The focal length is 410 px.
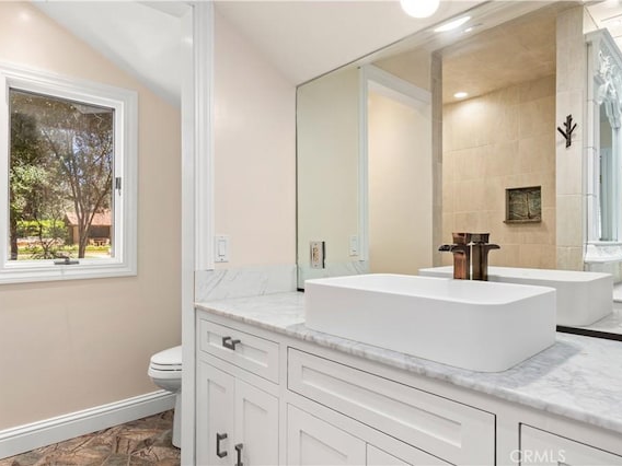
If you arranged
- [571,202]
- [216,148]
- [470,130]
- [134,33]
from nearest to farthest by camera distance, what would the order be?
[571,202]
[470,130]
[216,148]
[134,33]

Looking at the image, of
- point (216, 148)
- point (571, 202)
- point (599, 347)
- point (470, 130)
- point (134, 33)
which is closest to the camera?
point (599, 347)

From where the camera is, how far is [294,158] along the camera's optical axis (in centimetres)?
199

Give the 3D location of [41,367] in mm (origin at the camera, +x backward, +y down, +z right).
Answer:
(-2193, 719, -1446)

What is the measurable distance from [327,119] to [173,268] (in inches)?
57.5

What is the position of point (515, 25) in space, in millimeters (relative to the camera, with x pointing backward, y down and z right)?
(-1298, -660, 649)

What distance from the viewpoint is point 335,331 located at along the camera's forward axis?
1.08m

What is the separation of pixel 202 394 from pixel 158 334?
3.71 feet

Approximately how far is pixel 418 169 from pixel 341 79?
1.97ft

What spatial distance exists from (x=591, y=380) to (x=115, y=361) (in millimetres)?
2436

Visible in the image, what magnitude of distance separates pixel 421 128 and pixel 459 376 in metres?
1.06

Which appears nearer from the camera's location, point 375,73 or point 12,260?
point 375,73

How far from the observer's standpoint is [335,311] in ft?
3.58

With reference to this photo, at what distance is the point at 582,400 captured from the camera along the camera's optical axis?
26.0 inches

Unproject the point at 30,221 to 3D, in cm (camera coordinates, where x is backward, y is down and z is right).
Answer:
(-225, -6, -154)

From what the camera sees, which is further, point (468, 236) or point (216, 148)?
point (216, 148)

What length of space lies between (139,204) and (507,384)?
2326 mm

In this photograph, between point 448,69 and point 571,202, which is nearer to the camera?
point 571,202

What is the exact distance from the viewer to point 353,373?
989 millimetres

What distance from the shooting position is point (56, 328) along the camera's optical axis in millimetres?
2238

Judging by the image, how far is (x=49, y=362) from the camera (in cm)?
222

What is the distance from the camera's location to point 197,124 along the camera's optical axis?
1.65 m

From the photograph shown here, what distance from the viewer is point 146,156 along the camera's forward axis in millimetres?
2550
